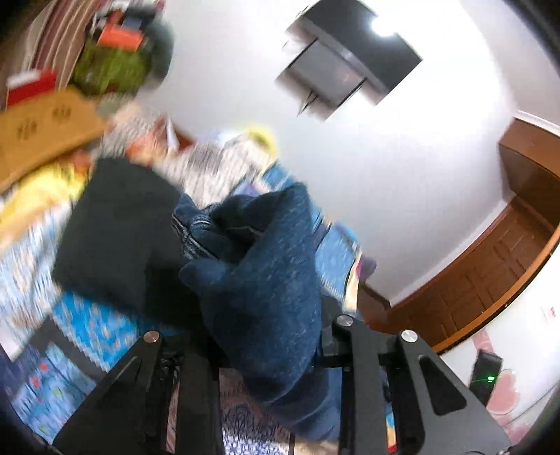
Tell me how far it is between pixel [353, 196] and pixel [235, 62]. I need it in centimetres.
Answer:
121.9 cm
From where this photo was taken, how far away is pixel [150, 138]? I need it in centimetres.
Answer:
66.3 cm
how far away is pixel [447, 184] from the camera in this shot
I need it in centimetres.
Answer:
134.0 cm
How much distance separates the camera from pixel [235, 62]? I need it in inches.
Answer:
40.3 in
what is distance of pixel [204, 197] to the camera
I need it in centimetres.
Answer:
46.4 cm
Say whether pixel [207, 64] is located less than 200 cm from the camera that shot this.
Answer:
yes
